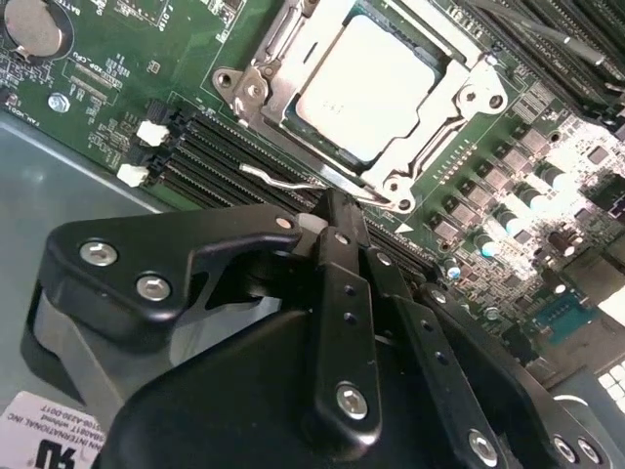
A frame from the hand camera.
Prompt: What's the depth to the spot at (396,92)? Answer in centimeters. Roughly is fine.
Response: 15

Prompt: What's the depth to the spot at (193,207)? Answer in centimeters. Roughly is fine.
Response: 18

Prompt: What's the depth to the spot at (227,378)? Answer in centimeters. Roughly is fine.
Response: 6

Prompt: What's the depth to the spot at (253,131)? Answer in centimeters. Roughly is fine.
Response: 16

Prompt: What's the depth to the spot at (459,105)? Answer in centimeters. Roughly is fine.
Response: 15

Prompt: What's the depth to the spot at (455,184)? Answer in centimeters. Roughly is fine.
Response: 18

